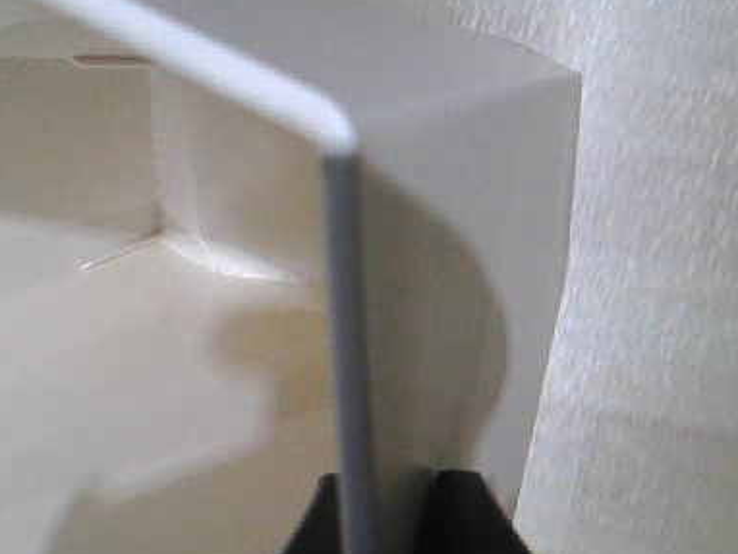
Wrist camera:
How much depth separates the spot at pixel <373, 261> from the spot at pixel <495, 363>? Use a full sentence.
In this image, the spot at pixel <495, 363> is behind the spot at pixel <373, 261> by roughly 9.9 cm.
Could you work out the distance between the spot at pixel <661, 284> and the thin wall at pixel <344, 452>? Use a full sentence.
The vector from the spot at pixel <661, 284> to the thin wall at pixel <344, 452> has a length of 70.4 cm.
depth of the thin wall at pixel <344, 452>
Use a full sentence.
The camera depth at the thin wall at pixel <344, 452> is 9.2 cm.
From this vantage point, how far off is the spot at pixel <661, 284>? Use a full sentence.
The distance from the camera to the spot at pixel <661, 284> is 75.5 cm.
